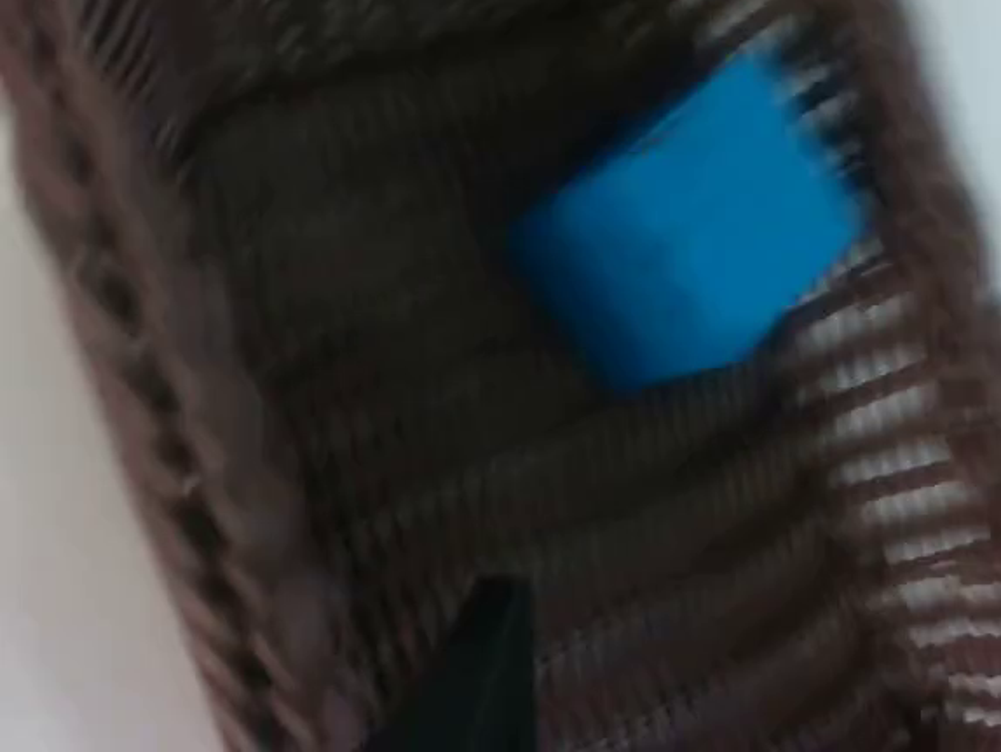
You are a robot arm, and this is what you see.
Input: In which direction, left or right, would the small blue block seen at (675, 250) travel across the frame if it were brought toward the middle?
Output: left
Input: After the wrist spins the camera 180 degrees about its viewing axis, where does the brown wicker basket seen at (815, 546) appear, left or right?
Output: left
